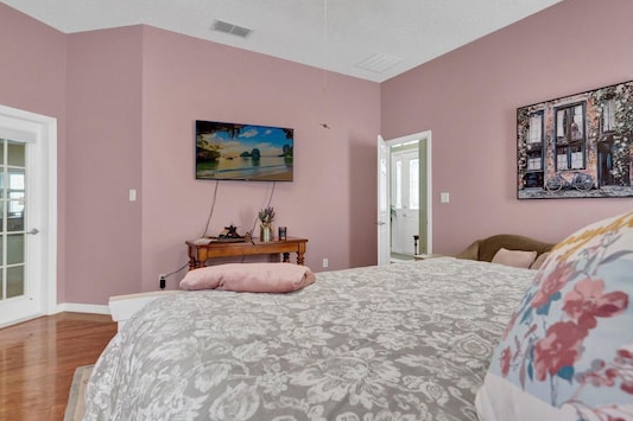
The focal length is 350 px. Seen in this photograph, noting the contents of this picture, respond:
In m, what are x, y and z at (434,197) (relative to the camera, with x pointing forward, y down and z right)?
(4.14, -0.16, 1.39)

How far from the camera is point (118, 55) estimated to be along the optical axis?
3503 millimetres

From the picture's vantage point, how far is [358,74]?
4645mm

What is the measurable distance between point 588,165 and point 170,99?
12.5 ft

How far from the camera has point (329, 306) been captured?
1258 mm

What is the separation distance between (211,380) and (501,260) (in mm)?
2916

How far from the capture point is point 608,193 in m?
2.63

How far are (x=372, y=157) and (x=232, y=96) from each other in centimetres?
207

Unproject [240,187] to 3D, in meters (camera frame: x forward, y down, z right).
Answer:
(3.97, -0.26, -0.86)

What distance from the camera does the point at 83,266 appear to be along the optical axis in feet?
11.9

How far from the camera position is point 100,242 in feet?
11.8

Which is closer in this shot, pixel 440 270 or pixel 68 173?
pixel 440 270

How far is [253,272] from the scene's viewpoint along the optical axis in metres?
1.51

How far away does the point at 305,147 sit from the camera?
4377mm

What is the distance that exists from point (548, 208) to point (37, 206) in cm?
478

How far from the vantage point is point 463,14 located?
3.15 m

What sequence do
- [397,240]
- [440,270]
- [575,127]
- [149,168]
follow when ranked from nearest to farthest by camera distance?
[440,270]
[575,127]
[149,168]
[397,240]

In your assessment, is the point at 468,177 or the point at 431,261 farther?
the point at 468,177

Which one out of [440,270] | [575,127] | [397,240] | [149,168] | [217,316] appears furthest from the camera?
[397,240]

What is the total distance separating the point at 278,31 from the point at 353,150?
71.4 inches

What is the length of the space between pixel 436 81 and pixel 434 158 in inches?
35.7

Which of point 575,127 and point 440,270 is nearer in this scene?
point 440,270

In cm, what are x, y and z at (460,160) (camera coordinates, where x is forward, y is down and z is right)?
(380, -54, 156)
